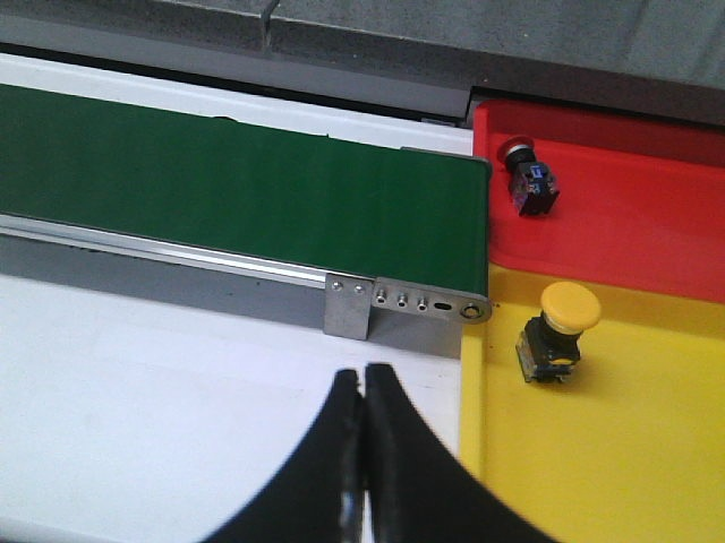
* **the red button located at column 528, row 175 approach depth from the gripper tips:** 16.1 in.
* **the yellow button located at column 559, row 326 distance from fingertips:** 10.6 in.
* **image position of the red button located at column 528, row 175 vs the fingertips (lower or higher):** Higher.
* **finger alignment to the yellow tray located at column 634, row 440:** Right by 7.1 in, down by 7.0 in.
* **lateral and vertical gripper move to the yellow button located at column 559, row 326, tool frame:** Right by 4.8 in, down by 3.7 in.
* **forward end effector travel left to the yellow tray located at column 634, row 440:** 8.5 in.
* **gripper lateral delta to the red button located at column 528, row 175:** Right by 5.9 in.
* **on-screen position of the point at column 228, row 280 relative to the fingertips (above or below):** Above.
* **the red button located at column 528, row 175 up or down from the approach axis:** Down.
